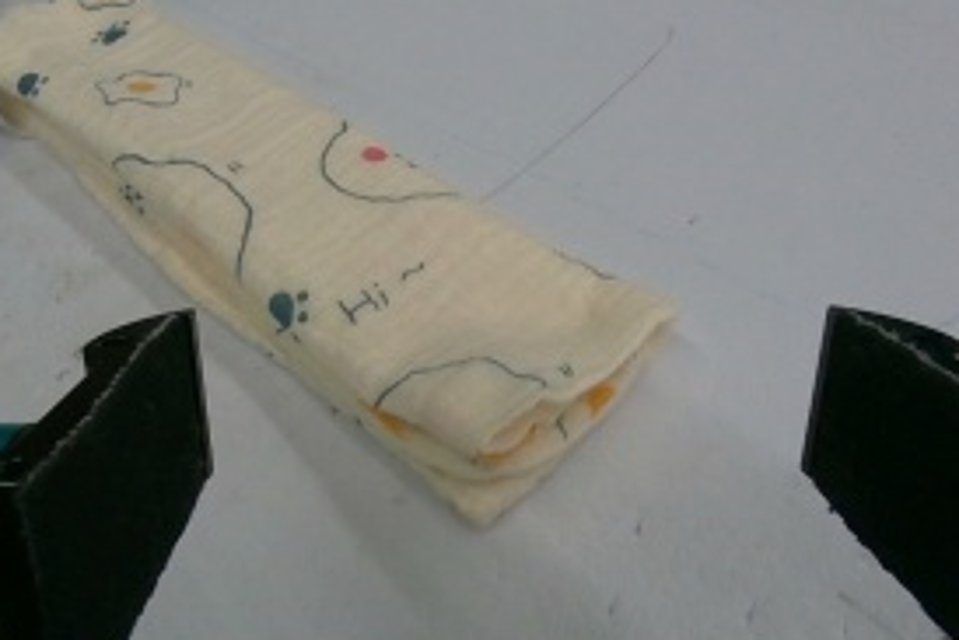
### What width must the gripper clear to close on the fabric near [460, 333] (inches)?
2.8 in, roughly.

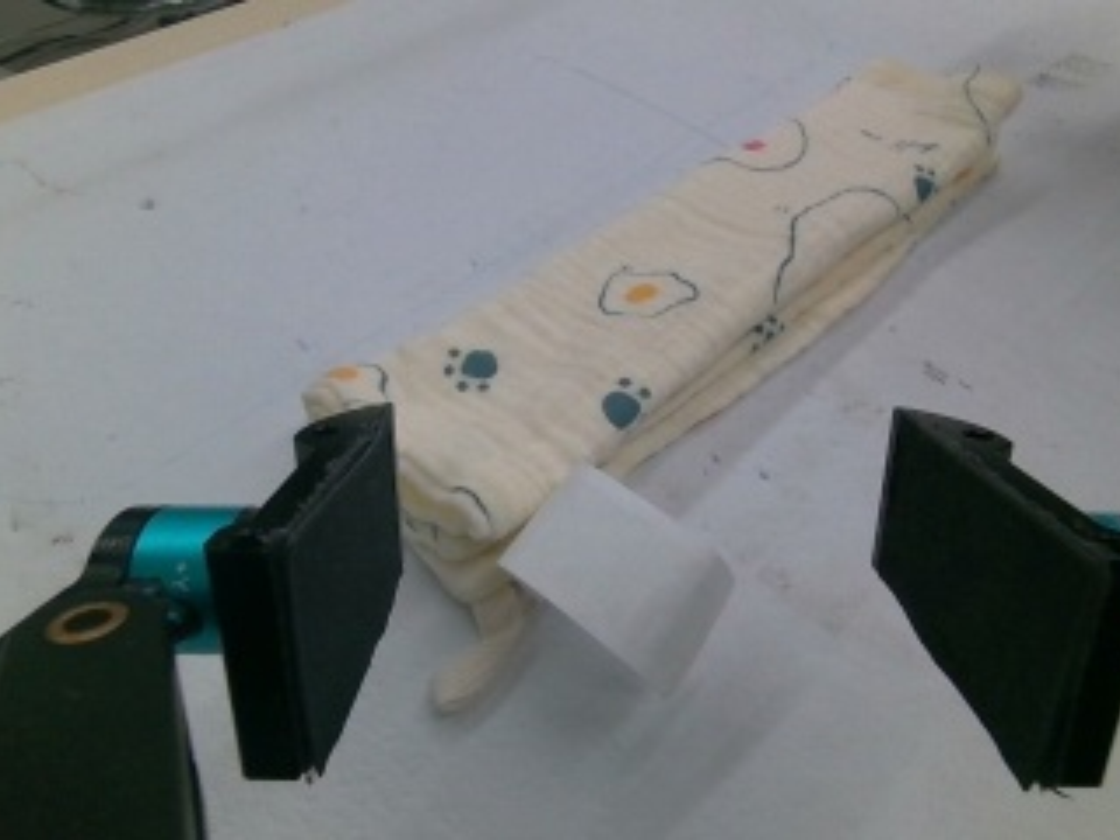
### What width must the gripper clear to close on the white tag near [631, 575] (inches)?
1.1 in, roughly.

